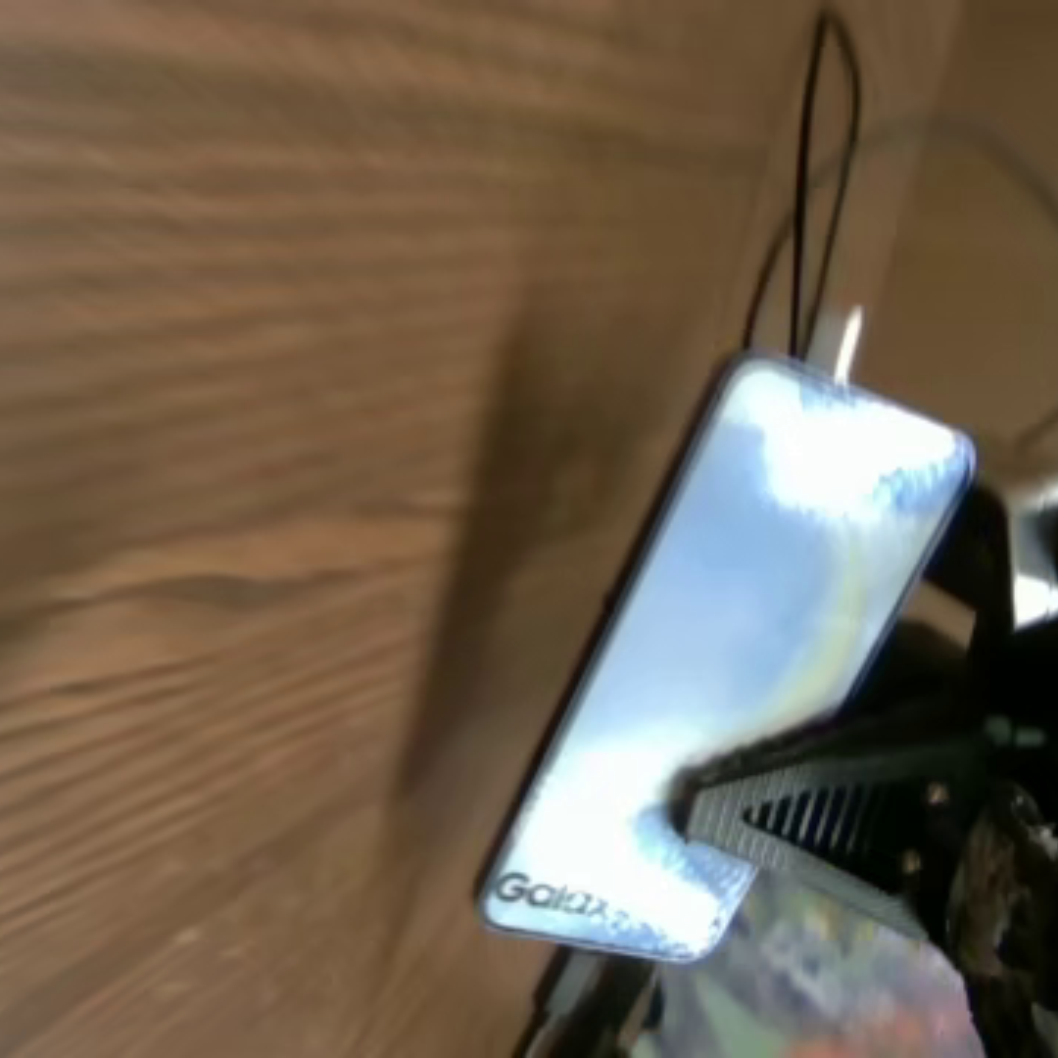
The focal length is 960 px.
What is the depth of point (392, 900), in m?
0.272
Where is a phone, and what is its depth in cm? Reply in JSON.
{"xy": [815, 489], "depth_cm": 22.3}
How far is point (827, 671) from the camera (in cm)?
24.3
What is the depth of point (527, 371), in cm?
24.9
